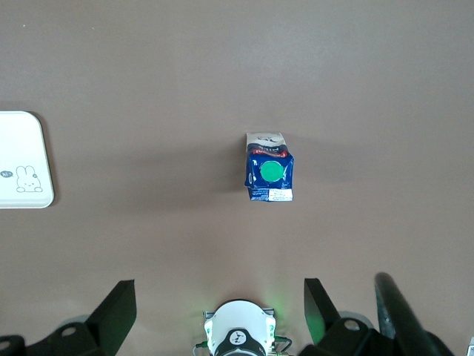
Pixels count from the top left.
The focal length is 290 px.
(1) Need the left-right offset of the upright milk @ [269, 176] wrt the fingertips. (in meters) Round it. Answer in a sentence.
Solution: The arm's lateral step to align the jaws with the upright milk @ [269, 176] is 0.06 m right.
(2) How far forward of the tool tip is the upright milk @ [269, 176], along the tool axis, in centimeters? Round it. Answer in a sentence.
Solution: Along the gripper's pointing direction, the upright milk @ [269, 176] lies ahead of the fingertips by 28 cm.
